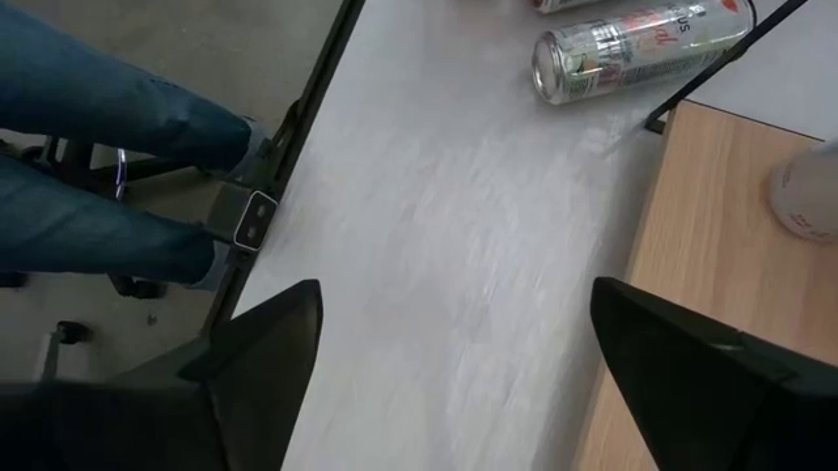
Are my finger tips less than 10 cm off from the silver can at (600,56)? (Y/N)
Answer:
N
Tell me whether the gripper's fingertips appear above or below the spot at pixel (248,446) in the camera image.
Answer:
above
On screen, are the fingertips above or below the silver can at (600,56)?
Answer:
below
